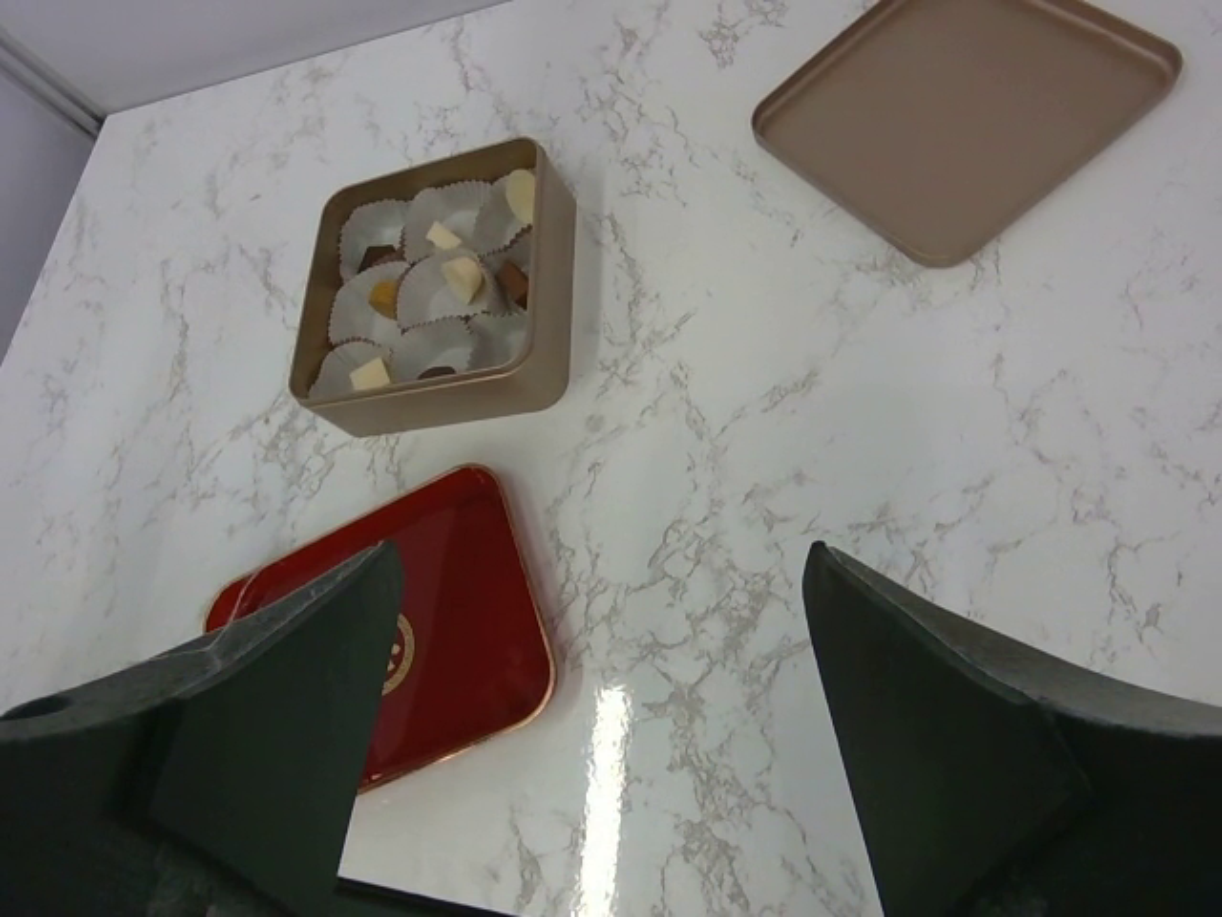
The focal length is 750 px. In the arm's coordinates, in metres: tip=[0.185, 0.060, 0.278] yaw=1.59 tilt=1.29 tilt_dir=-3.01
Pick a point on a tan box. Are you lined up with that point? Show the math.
Tan box: pixel (527, 383)
Spot straight below the gripper: (792, 692)
Error right in the picture ≈ -0.138 m
Error up in the picture ≈ 0.189 m
Picture right, in the arm's axes = (cos(yaw), sin(yaw)) = (cos(1.59), sin(1.59)) = (-0.019, 1.000)
Picture up, in the arm's axes = (-sin(yaw), cos(yaw)) = (-1.000, -0.019)
Move = error right × picture right + error up × picture up = -0.138 × (-0.019, 1.000) + 0.189 × (-1.000, -0.019) = (-0.186, -0.142) m
Target = tip + move = (0.185, 0.060) + (-0.186, -0.142) = (-0.001, -0.082) m
Distance to move = √((-0.186)² + (-0.142)²) = 0.234 m
Lined up (within 0.02 m)? 0.234 ≥ 0.02, so no
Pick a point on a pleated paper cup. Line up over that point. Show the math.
Pleated paper cup: pixel (333, 383)
Spot straight below the gripper: (792, 692)
Error right in the picture ≈ -0.296 m
Error up in the picture ≈ 0.222 m
Picture right, in the arm's axes = (cos(yaw), sin(yaw)) = (cos(1.59), sin(1.59)) = (-0.019, 1.000)
Picture up, in the arm's axes = (-sin(yaw), cos(yaw)) = (-1.000, -0.019)
Move = error right × picture right + error up × picture up = -0.296 × (-0.019, 1.000) + 0.222 × (-1.000, -0.019) = (-0.216, -0.300) m
Target = tip + move = (0.185, 0.060) + (-0.216, -0.300) = (-0.031, -0.240) m
Distance to move = √((-0.216)² + (-0.300)²) = 0.370 m
Lined up before the move (within 0.02 m)? 0.370 ≥ 0.02, so no
